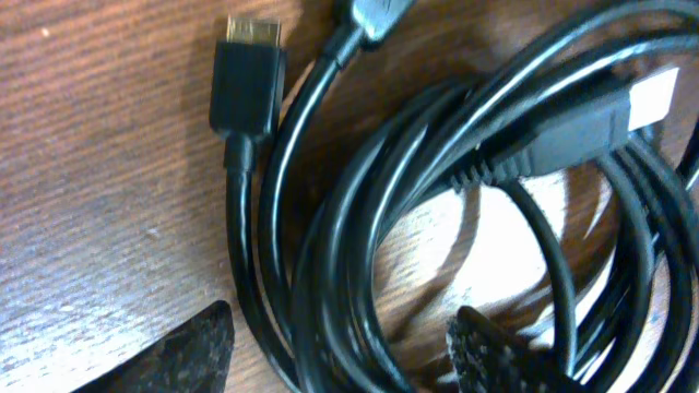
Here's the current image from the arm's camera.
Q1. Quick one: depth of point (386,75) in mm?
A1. Point (386,75) sits 95 mm from the camera.

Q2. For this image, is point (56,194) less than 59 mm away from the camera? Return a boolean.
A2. False

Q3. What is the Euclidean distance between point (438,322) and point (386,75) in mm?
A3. A straight line from point (438,322) to point (386,75) would be 81 mm long.

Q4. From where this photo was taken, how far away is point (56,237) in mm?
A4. Point (56,237) has a depth from the camera of 87 mm.

